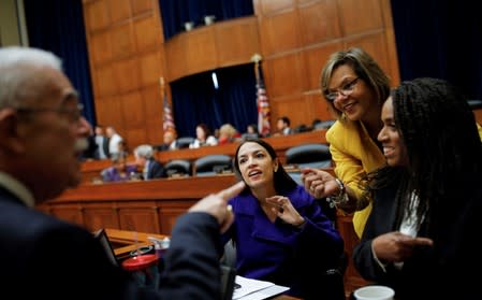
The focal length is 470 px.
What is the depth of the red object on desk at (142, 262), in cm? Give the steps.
Edge pixels: (122, 267), (158, 257)
Actual size ≈ 14.0 cm
Apparent size = √((158 - 122)² + (267 - 257)²) = 37 px
Depth = focal length × actual size / apparent size = 470 × 14.0 / 37 = 177.8 cm
